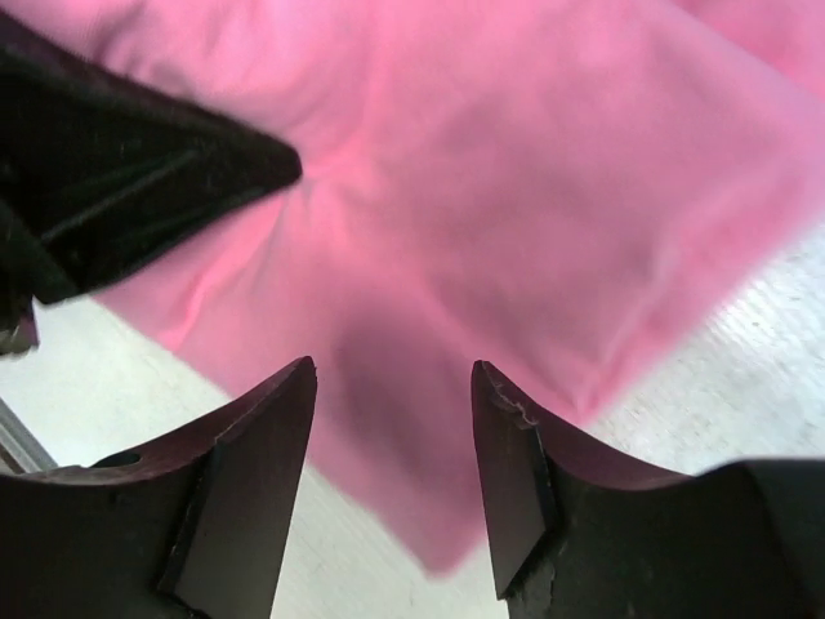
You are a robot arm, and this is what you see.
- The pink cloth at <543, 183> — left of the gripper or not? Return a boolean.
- false
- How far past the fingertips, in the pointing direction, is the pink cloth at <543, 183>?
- 5.9 cm
